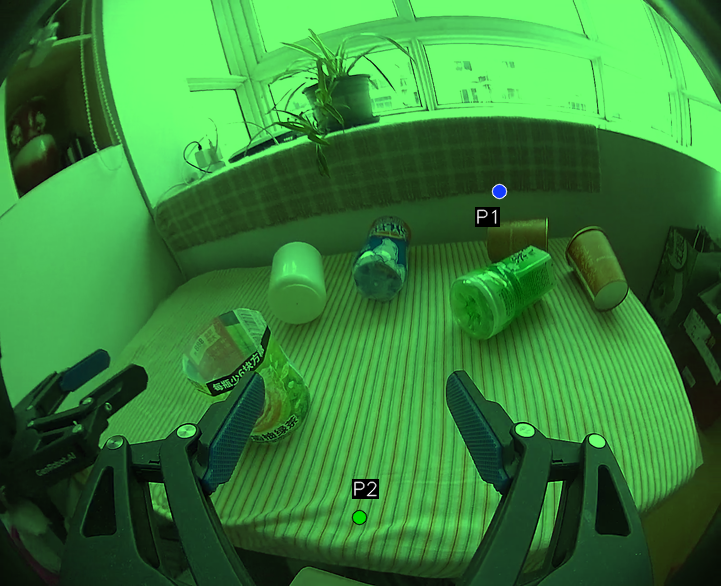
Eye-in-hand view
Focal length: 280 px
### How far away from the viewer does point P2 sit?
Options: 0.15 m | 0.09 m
0.15 m

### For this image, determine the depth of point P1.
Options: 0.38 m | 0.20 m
0.38 m

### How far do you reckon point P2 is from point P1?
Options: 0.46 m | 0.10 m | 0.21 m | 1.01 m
0.46 m

